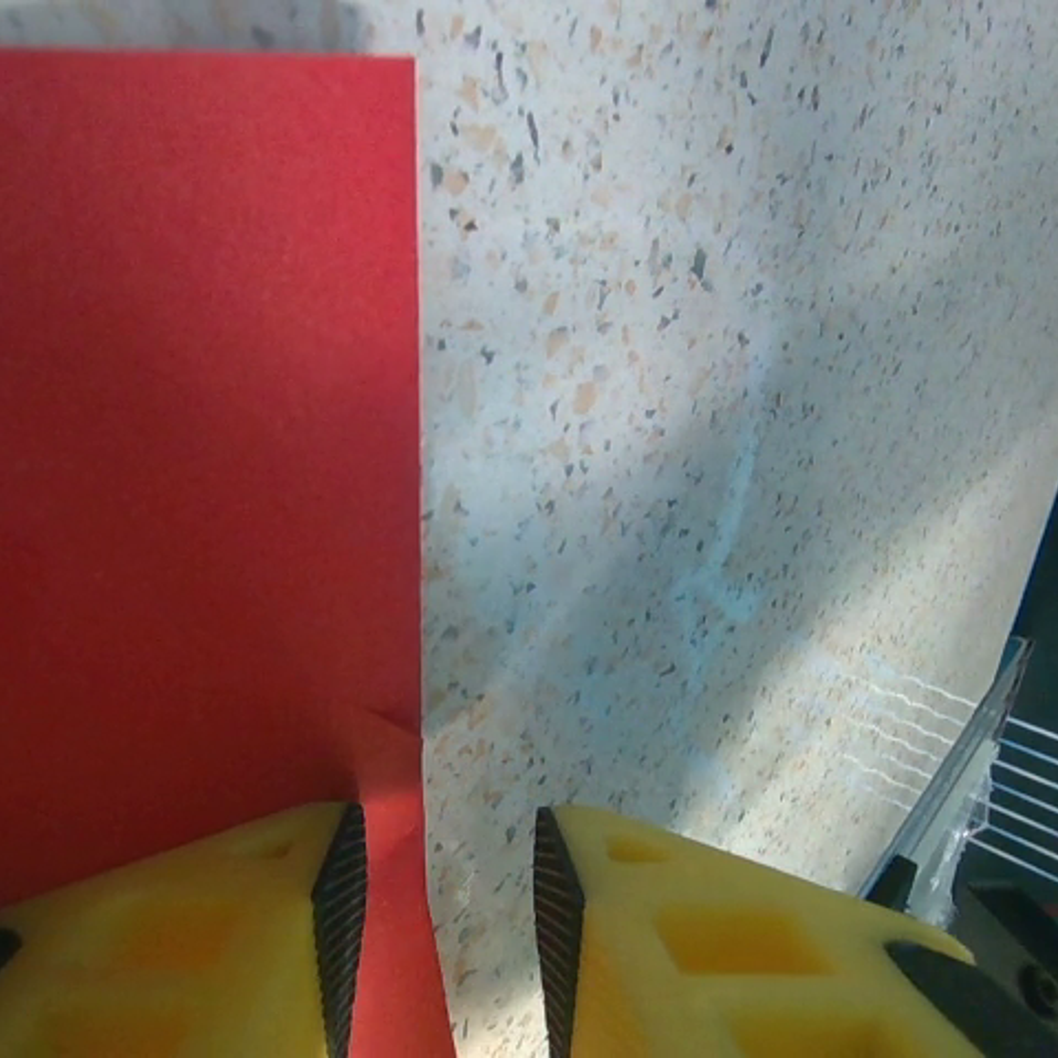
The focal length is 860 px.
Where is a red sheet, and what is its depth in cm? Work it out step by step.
Position in the image: (76, 563)
Endpoints: (90, 56), (90, 873)
Span in the image = 873 - 56 = 817 px
Real span: about 6.1 cm
Distance = focal length * real span / span in the image = 860 * 6.1 / 817 = 6.4 cm
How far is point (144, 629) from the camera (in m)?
0.067
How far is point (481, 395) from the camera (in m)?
0.090
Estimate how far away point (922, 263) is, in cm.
17.8
